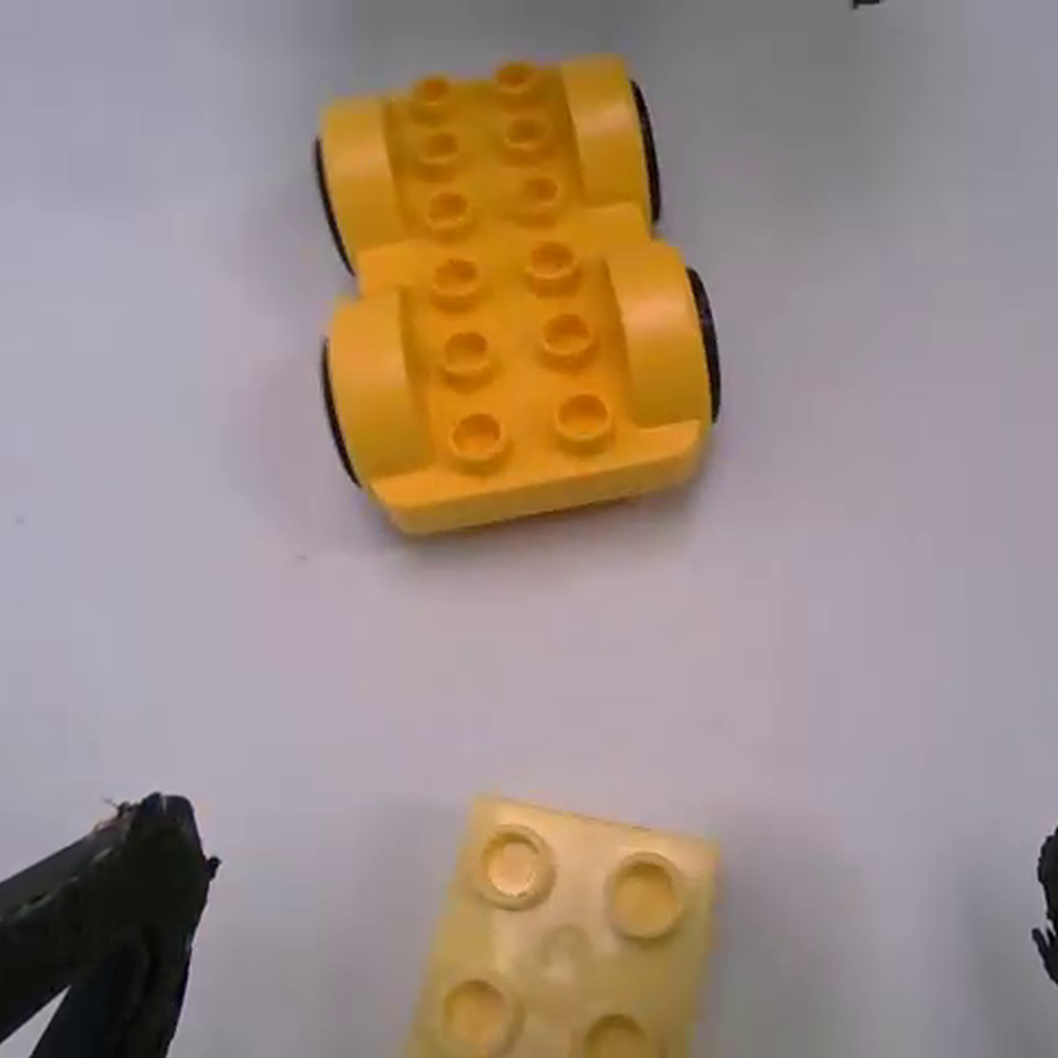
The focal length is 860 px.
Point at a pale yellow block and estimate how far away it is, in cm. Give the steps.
Position in the image: (565, 946)
Edges: (437, 923), (707, 977)
Size in the image = sqrt((707 - 437)^2 + (977 - 923)^2) = 275 px
Actual size: about 3.3 cm
Distance = focal length * actual size / size in the image = 860 * 3.3 / 275 = 10.3 cm
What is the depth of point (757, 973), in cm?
11.7
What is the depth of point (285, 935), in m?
0.122
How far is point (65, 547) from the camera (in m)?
0.151
